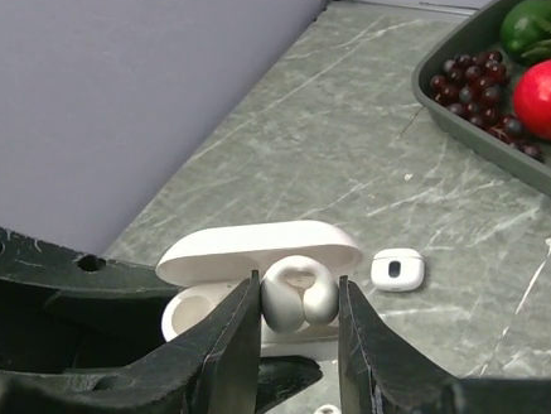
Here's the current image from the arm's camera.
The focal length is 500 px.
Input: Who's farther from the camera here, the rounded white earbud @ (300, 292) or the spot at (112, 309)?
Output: The spot at (112, 309)
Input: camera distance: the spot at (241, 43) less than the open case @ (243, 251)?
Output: Nope
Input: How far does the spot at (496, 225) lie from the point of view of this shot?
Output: Around 498 mm
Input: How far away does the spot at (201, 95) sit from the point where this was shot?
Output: Around 787 mm
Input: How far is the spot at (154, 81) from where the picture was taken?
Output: Around 724 mm
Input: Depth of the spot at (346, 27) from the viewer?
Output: Around 811 mm
